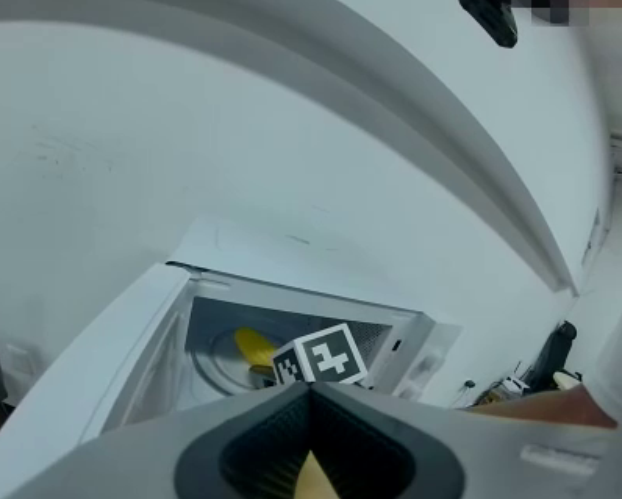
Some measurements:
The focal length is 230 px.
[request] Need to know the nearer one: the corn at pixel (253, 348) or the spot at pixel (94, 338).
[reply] the spot at pixel (94, 338)
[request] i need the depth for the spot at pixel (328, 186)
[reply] 62.8 cm
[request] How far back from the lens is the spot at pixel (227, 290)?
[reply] 22.4 cm
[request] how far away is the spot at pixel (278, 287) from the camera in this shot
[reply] 24.3 cm
